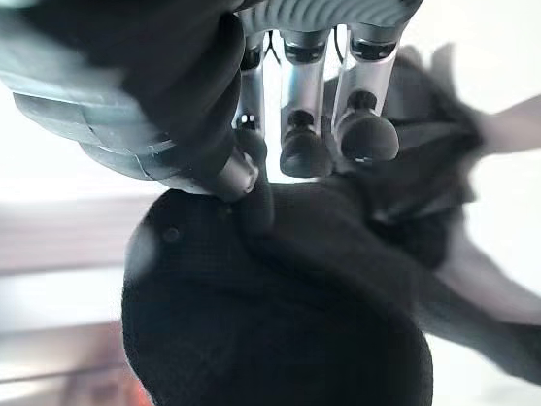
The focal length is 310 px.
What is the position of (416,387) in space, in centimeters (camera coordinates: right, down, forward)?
(4.4, 5.5, 9.5)

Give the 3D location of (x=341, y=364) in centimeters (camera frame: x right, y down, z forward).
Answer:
(2.1, 4.9, 9.3)

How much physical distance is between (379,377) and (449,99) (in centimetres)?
34.1

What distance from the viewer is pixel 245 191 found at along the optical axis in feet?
0.341

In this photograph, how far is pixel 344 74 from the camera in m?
0.135

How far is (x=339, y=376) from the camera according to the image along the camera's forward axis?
0.092 m

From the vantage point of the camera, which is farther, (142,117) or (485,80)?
(485,80)

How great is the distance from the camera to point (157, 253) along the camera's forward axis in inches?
3.90

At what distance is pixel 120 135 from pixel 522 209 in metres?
0.354

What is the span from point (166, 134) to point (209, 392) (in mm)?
70

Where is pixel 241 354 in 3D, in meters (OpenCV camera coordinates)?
(-0.009, 0.044, 0.090)

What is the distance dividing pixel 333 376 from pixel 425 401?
0.100 feet

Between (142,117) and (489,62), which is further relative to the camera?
(489,62)

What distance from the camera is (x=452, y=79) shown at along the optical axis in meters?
0.342

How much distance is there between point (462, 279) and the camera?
35.4 cm

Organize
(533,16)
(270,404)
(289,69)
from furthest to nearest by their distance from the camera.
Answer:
(533,16)
(289,69)
(270,404)

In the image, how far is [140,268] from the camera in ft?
0.320

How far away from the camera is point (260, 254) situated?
105 millimetres

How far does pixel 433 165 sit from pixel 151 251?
332 mm

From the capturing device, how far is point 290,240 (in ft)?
0.356

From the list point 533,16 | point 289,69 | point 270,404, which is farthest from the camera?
point 533,16

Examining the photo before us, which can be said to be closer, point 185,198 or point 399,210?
point 185,198
